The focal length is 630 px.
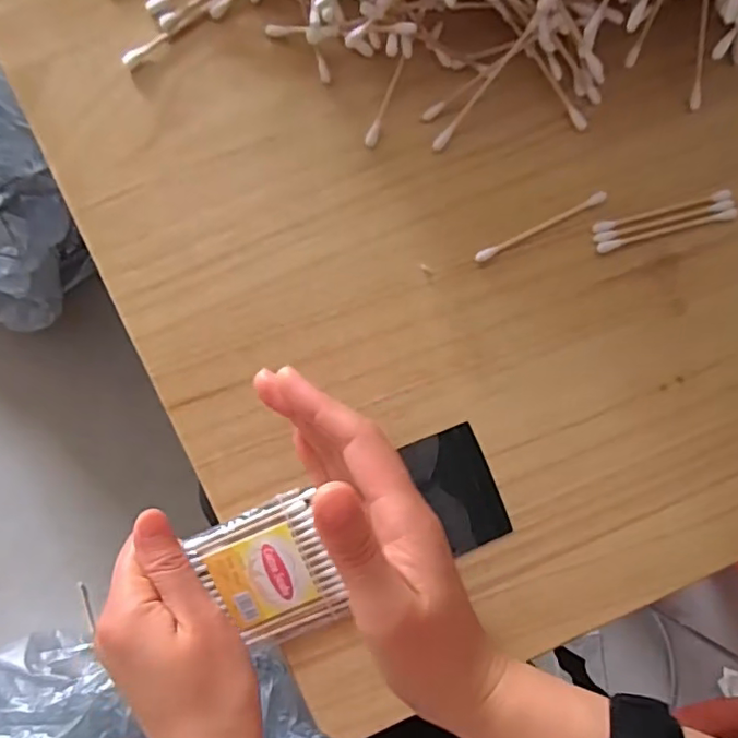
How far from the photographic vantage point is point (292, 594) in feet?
0.951

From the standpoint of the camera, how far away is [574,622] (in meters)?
0.301

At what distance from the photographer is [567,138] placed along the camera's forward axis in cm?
32.6

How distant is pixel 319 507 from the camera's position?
213 millimetres

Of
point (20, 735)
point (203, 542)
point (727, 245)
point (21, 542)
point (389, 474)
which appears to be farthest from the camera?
point (21, 542)

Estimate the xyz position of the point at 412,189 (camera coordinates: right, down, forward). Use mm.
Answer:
(21, -81, 320)

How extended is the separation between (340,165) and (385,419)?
120 millimetres

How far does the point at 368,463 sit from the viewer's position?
0.245 m

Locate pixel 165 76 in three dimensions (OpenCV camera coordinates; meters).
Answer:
(-0.091, -0.127, 0.319)

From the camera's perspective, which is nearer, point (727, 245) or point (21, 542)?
point (727, 245)

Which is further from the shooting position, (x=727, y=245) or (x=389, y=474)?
(x=727, y=245)

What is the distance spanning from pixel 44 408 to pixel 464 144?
0.663 metres

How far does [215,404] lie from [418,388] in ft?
0.321

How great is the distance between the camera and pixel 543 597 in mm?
302

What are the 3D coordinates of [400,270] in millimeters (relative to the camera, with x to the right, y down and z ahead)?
(16, -44, 316)

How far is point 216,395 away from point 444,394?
110 millimetres

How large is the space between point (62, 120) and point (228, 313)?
109 millimetres

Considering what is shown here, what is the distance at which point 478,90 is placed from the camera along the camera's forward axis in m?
0.315

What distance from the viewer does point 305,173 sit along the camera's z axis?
1.047 feet

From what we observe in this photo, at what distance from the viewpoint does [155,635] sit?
0.258 meters

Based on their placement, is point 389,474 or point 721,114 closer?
point 389,474

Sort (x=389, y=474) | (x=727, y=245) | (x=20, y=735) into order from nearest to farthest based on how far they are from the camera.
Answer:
(x=389, y=474), (x=727, y=245), (x=20, y=735)

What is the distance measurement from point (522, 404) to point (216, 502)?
15.7 cm
